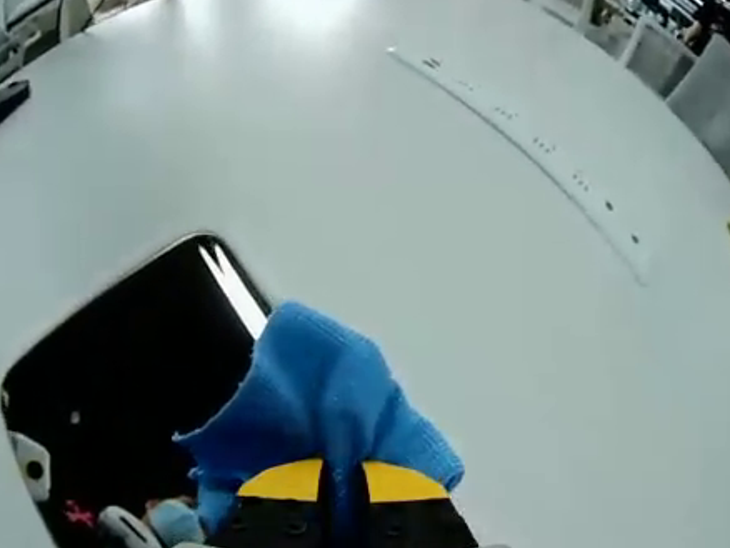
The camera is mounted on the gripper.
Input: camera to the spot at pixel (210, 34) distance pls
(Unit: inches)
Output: About 11.6in
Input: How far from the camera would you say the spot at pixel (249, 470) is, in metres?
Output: About 0.102m
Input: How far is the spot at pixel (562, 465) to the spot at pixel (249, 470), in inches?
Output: About 5.7in
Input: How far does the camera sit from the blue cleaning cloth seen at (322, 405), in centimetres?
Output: About 10.9cm
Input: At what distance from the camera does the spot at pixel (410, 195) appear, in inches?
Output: About 7.8in
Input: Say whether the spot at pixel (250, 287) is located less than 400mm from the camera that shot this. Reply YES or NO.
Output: YES
